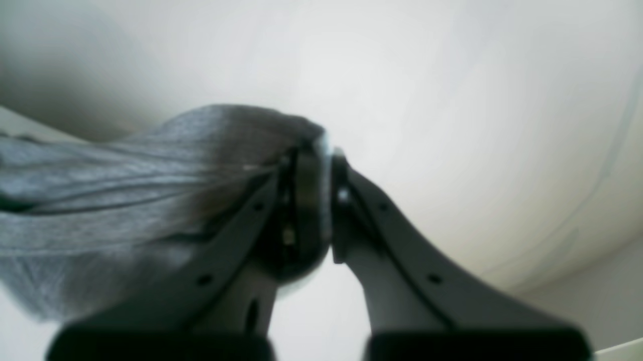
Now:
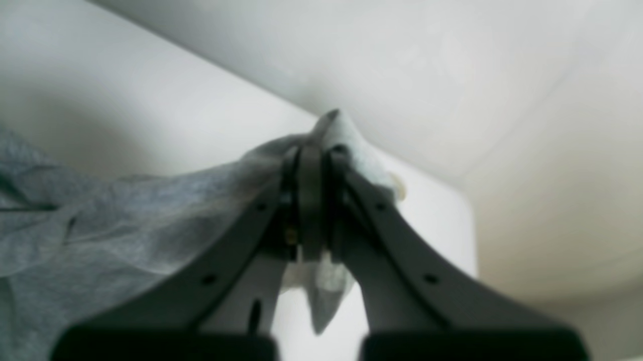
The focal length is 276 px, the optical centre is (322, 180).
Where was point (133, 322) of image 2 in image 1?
on the gripper
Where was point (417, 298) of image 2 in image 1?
on the gripper
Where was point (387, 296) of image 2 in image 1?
on the gripper
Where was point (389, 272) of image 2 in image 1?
on the gripper
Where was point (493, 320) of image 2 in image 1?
on the gripper
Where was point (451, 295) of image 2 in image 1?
on the gripper
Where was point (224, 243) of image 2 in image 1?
on the gripper
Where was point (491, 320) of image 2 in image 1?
on the gripper
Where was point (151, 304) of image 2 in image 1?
on the gripper
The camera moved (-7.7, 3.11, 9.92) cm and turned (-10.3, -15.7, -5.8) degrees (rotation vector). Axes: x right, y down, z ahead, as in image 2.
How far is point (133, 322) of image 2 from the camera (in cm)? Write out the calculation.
Match in image 1: it moves with the camera, so can't triangulate
Depth by eye ≈ 4.7 cm
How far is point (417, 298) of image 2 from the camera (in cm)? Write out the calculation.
Match in image 1: it moves with the camera, so can't triangulate
Depth by eye ≈ 5.6 cm
